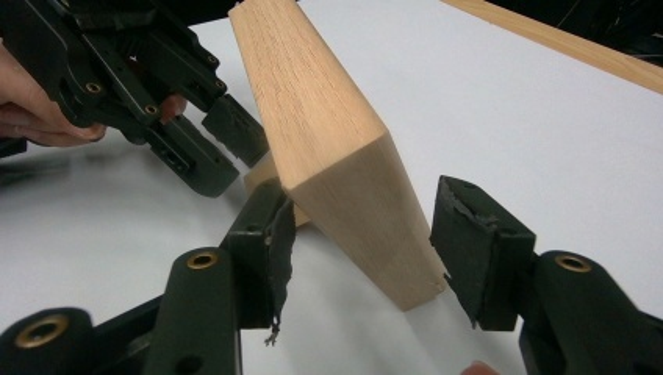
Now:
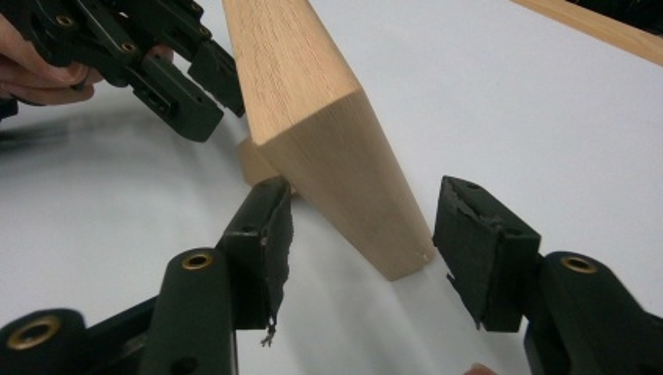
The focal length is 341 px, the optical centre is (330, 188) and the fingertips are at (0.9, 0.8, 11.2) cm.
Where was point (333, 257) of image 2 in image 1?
[345, 286]
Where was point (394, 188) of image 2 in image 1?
[415, 221]
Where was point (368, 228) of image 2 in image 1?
[384, 260]
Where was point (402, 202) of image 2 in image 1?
[420, 235]
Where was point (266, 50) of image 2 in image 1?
[287, 90]
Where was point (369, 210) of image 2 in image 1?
[390, 244]
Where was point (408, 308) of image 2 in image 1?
[422, 339]
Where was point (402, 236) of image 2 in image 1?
[418, 268]
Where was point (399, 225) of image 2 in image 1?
[417, 257]
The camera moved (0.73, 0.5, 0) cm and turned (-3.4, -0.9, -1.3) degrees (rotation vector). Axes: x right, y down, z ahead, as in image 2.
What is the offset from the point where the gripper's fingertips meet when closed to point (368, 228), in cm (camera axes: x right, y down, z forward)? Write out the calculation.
In image 1: (384, 260)
Lens distortion: small
Corrected for the turn = (384, 260) rotated by (3.4, 0.9, 1.3) degrees = (387, 241)
Parallax in x = 387 - 368 = 19 px
Pixels from centre = 387 - 330 = 57 px
Depth = (focal length * move right - pixels from centre * move ahead) / parallax = (341 * 0.73 - 57 * 0) / 19 = (248.93 - 0) / 19 = 248.93 / 19 = 13.1 cm
Right of the camera = (x - centre x) * depth / focal length = (368 - 330) * 13.1 / 341 = 1.5 cm
Down from the camera = (y - centre y) * depth / focal length = (228 - 188) * 13.1 / 341 = 1.5 cm
Offset = (right, down, depth) - fingertips = (1.5, 1.5, 13.1) - (0.9, 0.8, 11.2) = (0.6, 0.7, 1.9) cm
If I closed now, would that point be between the fingertips? no
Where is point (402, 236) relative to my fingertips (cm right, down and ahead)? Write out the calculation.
In image 1: (418, 268)
Lens distortion: small
Corrected for the turn = (418, 268) rotated by (3.4, 0.9, 1.3) degrees = (421, 249)
Parallax in x = 421 - 402 = 19 px
Pixels from centre = 421 - 330 = 91 px
Depth = (focal length * move right - pixels from centre * move ahead) / parallax = (341 * 0.73 - 91 * 0) / 19 = (248.93 - 0) / 19 = 248.93 / 19 = 13.1 cm
Right of the camera = (x - centre x) * depth / focal length = (402 - 330) * 13.1 / 341 = 2.8 cm
Down from the camera = (y - centre y) * depth / focal length = (236 - 188) * 13.1 / 341 = 1.8 cm
Offset = (right, down, depth) - fingertips = (2.8, 1.8, 13.1) - (0.9, 0.8, 11.2) = (1.9, 1.0, 1.9) cm
If I closed now, would that point be between the fingertips? maybe
